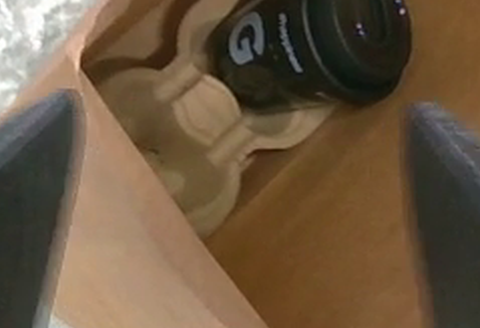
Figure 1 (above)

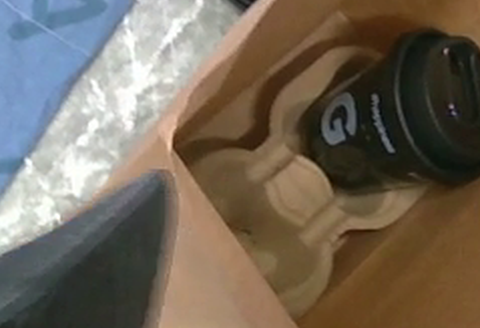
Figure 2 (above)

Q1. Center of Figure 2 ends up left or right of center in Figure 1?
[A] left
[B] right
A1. A

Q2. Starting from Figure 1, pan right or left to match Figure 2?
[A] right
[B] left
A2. B

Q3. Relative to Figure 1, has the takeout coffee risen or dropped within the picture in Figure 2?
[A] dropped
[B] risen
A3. A

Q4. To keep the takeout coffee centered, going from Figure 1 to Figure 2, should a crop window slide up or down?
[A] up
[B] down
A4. B

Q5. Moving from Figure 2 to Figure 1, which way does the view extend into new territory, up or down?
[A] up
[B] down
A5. B

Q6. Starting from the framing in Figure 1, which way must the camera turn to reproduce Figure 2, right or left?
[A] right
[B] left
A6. B

